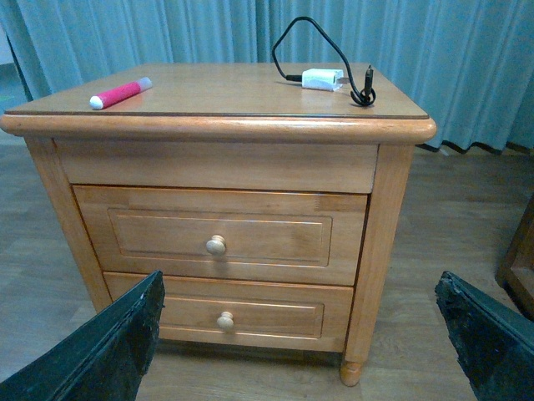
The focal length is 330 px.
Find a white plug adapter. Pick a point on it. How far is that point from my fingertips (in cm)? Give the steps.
Where the fingertips would meet: pixel (293, 279), depth ≈ 10.0 cm
White plug adapter: pixel (323, 79), depth ≈ 42.7 cm
Ahead = object depth − fingertip depth = 42.7 − 10.0 = 32.7 cm
Right of the fingertips ≈ 6.4 cm
Down from the fingertips ≈ -18.3 cm
Straight-line distance = √(ahead² + right² + down²) = √(32.7² + 6.4² + (-18.3)²) = 38.0 cm
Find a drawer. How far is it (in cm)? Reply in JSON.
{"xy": [221, 236], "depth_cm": 43.0}
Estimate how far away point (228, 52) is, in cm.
128.6
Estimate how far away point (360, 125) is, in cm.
33.0
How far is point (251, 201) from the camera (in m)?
0.398
